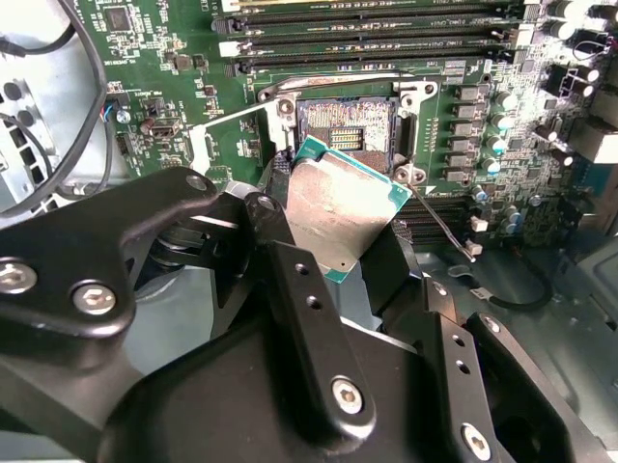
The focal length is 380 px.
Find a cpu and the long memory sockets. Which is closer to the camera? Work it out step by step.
Cpu: at (343, 218), depth ≈ 14.5 cm
Long memory sockets: at (385, 14), depth ≈ 19.6 cm
Comparison: 14.5 < 19.6
Answer: cpu
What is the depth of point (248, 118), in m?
0.229
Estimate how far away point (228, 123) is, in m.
0.232
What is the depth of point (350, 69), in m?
0.212
